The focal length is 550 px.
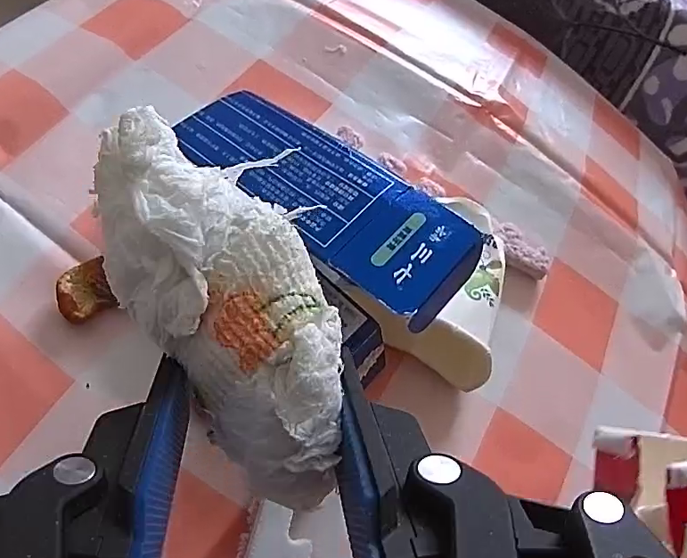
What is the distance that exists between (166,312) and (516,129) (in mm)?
320

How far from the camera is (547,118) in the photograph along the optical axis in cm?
38.7

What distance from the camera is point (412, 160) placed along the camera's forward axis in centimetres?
32.6

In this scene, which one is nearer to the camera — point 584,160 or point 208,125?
point 208,125

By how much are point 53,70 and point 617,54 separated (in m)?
0.495

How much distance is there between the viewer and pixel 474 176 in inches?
13.34

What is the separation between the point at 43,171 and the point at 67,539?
23.8 cm

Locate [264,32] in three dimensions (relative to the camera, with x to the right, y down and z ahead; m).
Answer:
(-0.050, -0.165, 0.340)

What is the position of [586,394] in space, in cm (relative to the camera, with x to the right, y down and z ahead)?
(14.1, 6.7, 29.0)

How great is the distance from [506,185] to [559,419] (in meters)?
0.150

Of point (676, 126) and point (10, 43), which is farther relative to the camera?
point (676, 126)

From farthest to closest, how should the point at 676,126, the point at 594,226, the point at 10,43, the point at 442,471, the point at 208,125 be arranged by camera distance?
the point at 676,126 → the point at 594,226 → the point at 10,43 → the point at 208,125 → the point at 442,471

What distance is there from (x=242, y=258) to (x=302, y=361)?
23 millimetres

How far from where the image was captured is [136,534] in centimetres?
7.1

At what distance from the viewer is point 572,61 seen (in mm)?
484

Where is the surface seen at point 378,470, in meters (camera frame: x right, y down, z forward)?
(0.006, 0.031, 0.087)

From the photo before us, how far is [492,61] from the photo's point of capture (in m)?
0.404

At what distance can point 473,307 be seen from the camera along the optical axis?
0.245 m

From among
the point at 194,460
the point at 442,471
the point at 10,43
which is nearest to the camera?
the point at 442,471

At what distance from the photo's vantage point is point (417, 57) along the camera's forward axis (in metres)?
0.367

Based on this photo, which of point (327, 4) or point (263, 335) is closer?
point (263, 335)

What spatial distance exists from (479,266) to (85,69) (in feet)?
0.830

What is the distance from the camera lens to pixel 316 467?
10.2 cm
